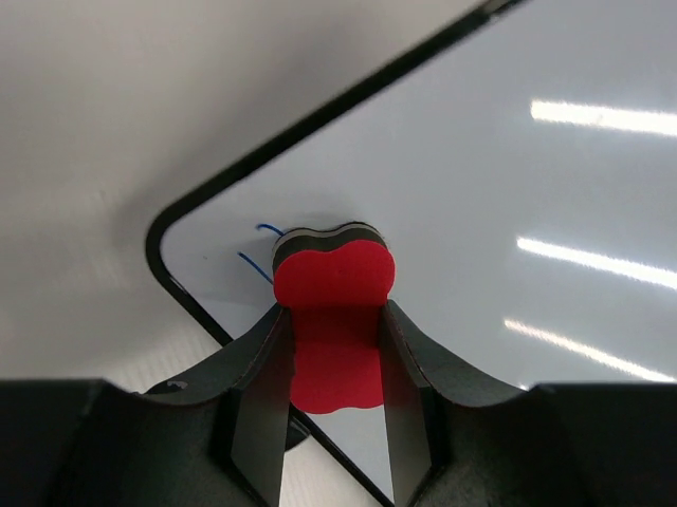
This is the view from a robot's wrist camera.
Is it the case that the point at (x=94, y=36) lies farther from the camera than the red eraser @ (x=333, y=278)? Yep.
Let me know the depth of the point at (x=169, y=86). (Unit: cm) 16.3 centimeters.
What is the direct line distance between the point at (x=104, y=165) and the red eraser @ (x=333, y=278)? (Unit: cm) 9.9 centimeters.
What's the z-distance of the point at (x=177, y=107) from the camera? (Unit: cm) 16.5 centimeters.
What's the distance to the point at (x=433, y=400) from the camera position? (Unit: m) 0.067 meters.
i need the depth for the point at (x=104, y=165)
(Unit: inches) 6.0 inches.
